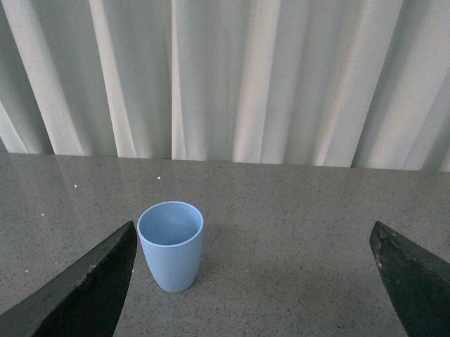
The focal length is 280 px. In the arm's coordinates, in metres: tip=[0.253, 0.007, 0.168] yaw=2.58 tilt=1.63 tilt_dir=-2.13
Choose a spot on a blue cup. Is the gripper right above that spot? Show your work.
Blue cup: at (170, 253)
Going straight down, the gripper lands: below the image
Offset right in the image ≈ -0.065 m
Offset up in the image ≈ 0.158 m
Image right, in the arm's axes = (cos(yaw), sin(yaw)) = (cos(2.58), sin(2.58)) = (-0.846, 0.533)
Image up, in the arm's axes = (-sin(yaw), cos(yaw)) = (-0.533, -0.846)
Move = offset right × image right + offset up × image up = -0.065 × (-0.846, 0.533) + 0.158 × (-0.533, -0.846) = (-0.029, -0.168) m
Goal = tip + move = (0.253, 0.007) + (-0.029, -0.168) = (0.224, -0.161) m
Length of the move = √((-0.029)² + (-0.168)²) = 0.170 m
Lined up (within 0.02 m)? 0.170 ≥ 0.02, so no
